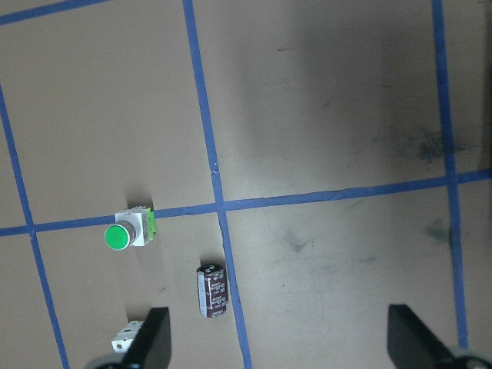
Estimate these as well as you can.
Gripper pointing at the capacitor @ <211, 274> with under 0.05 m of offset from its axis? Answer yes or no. no
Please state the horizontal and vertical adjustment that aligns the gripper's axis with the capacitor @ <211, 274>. left: 0.052 m and down: 0.061 m
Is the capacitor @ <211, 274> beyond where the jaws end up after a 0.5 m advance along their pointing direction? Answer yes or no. no
